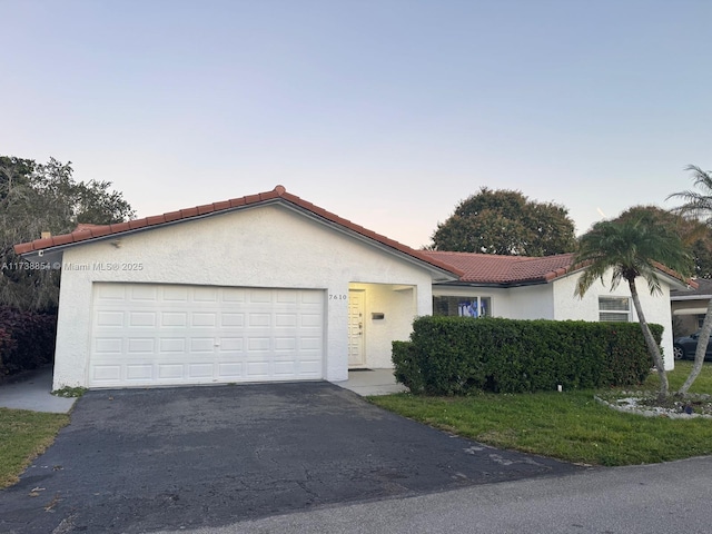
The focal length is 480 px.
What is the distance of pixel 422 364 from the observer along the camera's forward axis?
408 inches

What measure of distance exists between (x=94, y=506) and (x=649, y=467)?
6.09 m

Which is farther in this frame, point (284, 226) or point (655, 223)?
point (284, 226)

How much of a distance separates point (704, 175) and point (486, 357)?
5.71 meters

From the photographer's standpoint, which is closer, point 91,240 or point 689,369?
point 91,240

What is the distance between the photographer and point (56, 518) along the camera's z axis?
3.98 metres

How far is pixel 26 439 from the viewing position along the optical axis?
630cm

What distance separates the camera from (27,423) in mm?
7227

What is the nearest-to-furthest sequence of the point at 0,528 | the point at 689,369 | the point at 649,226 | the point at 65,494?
the point at 0,528 → the point at 65,494 → the point at 649,226 → the point at 689,369

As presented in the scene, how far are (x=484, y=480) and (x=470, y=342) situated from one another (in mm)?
5489

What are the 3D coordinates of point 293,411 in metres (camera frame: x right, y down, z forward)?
(-1.13, 2.59, 8.55)

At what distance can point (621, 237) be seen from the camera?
931 centimetres

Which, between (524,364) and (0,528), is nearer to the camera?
(0,528)

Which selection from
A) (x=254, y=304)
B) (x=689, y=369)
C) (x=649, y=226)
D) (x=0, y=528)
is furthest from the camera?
(x=689, y=369)

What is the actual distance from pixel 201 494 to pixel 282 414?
3719mm

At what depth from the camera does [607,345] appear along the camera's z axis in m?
12.0

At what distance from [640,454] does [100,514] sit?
627 centimetres

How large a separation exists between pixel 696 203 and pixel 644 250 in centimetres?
159

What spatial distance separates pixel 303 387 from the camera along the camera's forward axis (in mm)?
10914

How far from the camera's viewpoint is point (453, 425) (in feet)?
25.2

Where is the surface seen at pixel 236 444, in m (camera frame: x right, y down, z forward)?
(-1.61, 2.39, 6.40)

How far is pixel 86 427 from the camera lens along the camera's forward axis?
283 inches

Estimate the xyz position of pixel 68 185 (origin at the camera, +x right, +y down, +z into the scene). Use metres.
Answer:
(-11.53, -3.28, 19.06)
